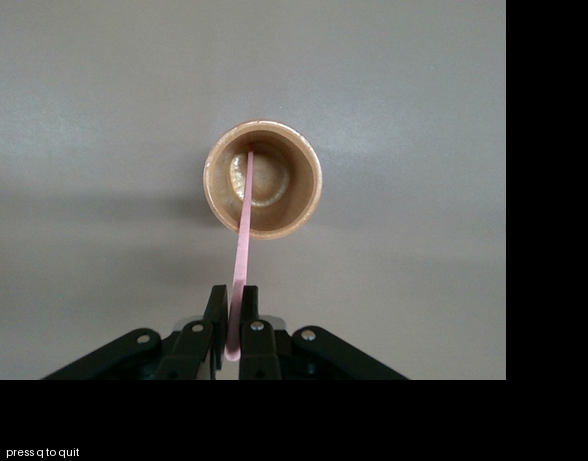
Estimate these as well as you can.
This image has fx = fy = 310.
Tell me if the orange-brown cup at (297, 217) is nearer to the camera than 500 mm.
yes
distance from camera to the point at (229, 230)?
336 mm
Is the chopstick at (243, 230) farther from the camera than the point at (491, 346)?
no
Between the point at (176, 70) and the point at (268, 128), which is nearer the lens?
the point at (268, 128)
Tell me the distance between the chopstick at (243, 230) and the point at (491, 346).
345 mm
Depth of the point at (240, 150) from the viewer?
300 mm
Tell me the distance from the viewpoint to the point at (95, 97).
326 mm
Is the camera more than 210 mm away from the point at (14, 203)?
yes
